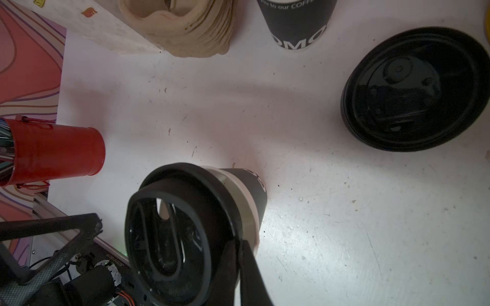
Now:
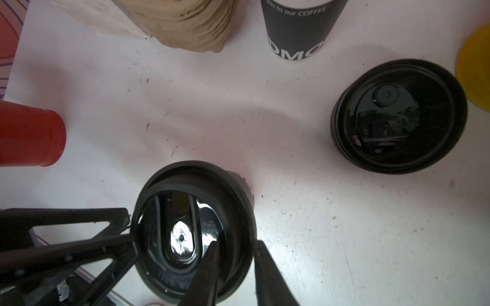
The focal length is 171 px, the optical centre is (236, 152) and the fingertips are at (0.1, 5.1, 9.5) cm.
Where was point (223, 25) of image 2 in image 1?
[225, 29]
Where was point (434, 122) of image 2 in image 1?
[456, 91]
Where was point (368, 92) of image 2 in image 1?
[378, 70]
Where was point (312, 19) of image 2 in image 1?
[307, 8]
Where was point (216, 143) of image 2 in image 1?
[231, 140]
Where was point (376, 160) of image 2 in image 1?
[393, 138]
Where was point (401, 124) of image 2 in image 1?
[418, 98]
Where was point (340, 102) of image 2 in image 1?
[347, 85]
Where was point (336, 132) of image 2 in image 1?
[346, 116]
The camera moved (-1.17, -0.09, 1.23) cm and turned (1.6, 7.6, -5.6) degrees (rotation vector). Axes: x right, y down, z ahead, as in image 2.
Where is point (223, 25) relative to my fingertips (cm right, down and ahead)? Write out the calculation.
Same point in image 1: (225, 29)
Lens distortion: small
With the camera's turn undone = (225, 29) rotated by (-1.6, -7.6, 5.6) degrees = (214, 33)
Shift in x = 214 − 223 = -9 px, too small to triangulate
Depth by eye ≈ 18.8 cm
Right of the camera ≈ -1.4 cm
Down from the camera ≈ -13.0 cm
From the fingertips = (right, down, depth) − fingertips = (-1.4, -13.0, 18.8) − (0.1, 5.1, 9.5) = (-1.5, -18.1, 9.3) cm
If I closed now, would that point be between the fingertips? no
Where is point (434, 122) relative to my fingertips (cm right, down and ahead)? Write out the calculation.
Same point in image 1: (456, 91)
Lens distortion: small
With the camera's turn undone = (456, 91) rotated by (-1.6, -7.6, 5.6) degrees = (407, 122)
Shift in x = 407 − 434 = -27 px
Pixels from centre = 407 − 236 = 171 px
Depth = (focal length × move right − pixels from centre × move ahead) / shift = (171 × (-1.17) − 171 × 1.23) / (-27) = (-200.07 − 210.33) / (-27) = -410.4 / (-27) = 15.2 cm
Right of the camera ≈ 17.6 cm
Down from the camera ≈ -2.5 cm
From the fingertips = (right, down, depth) − fingertips = (17.6, -2.5, 15.2) − (0.1, 5.1, 9.5) = (17.5, -7.6, 5.7) cm
If I closed now, would that point be between the fingertips? no
